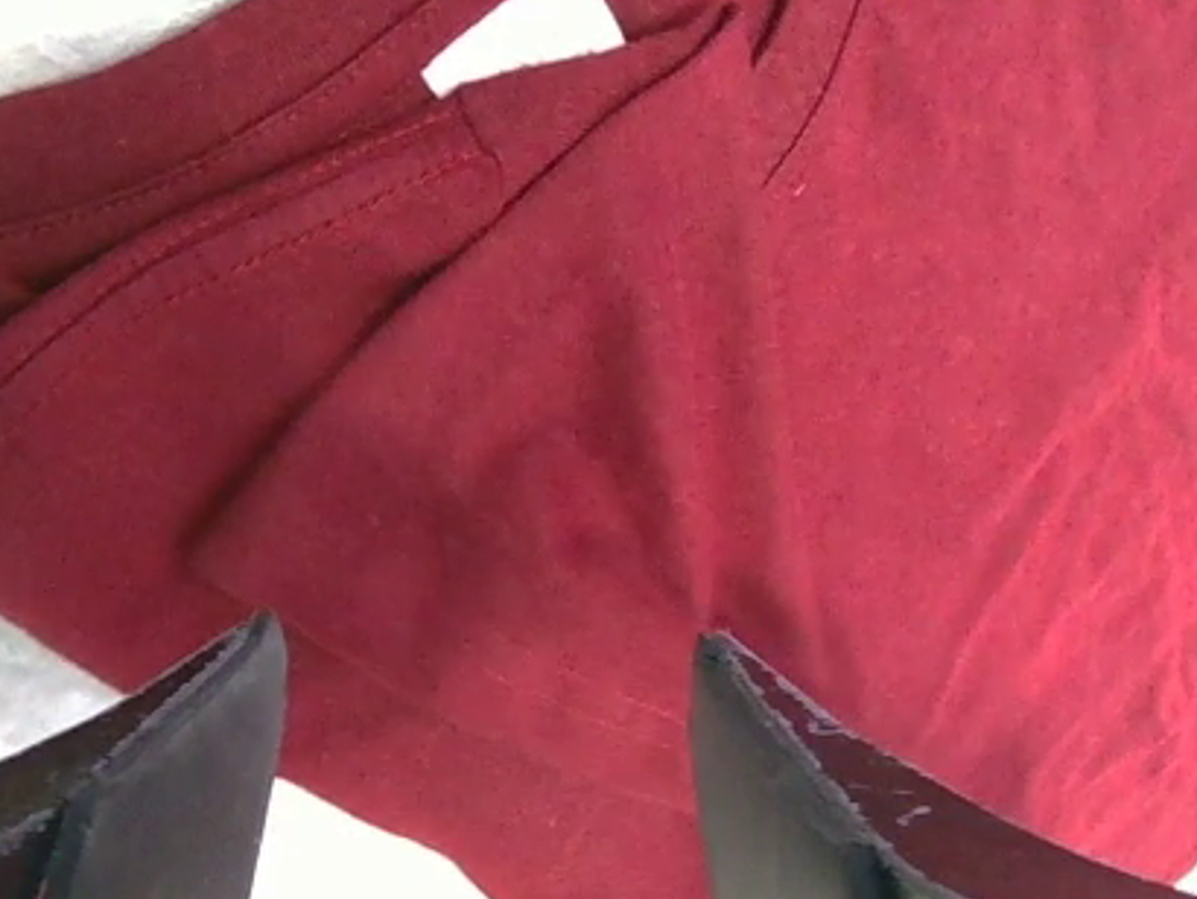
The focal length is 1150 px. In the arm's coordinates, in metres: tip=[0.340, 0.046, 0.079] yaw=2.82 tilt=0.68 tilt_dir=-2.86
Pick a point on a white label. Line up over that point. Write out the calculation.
White label: at (556, 16)
Going straight down, the gripper lands at: (306, 478)
Gap right in the picture ≈ 0.052 m
Gap up in the picture ≈ 0.068 m
Picture right, in the arm's axes = (cos(yaw), sin(yaw)) = (cos(2.82), sin(2.82)) = (-0.949, 0.316)
Picture up, in the arm's axes = (-sin(yaw), cos(yaw)) = (-0.316, -0.949)
Move = gap right × picture right + gap up × picture up = 0.052 × (-0.949, 0.316) + 0.068 × (-0.316, -0.949) = (-0.071, -0.048) m
New position = tip + move = (0.340, 0.046) + (-0.071, -0.048) = (0.269, -0.002) m
Length of the move = √((-0.071)² + (-0.048)²) = 0.086 m
Already lined up (within 0.02 m)? 0.086 ≥ 0.02, so no
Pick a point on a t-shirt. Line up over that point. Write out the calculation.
T-shirt: at (900, 319)
Going straight down, the gripper lands at: (306, 478)
Gap right in the picture ≈ 0.149 m
Gap up in the picture ≈ -0.002 m
Picture right, in the arm's axes = (cos(yaw), sin(yaw)) = (cos(2.82), sin(2.82)) = (-0.949, 0.316)
Picture up, in the arm's axes = (-sin(yaw), cos(yaw)) = (-0.316, -0.949)
Move = gap right × picture right + gap up × picture up = 0.149 × (-0.949, 0.316) + (-0.002) × (-0.316, -0.949) = (-0.141, 0.049) m
New position = tip + move = (0.340, 0.046) + (-0.141, 0.049) = (0.199, 0.095) m
Length of the move = √((-0.141)² + 0.049²) = 0.149 m
Already lined up (within 0.02 m)? 0.149 ≥ 0.02, so no
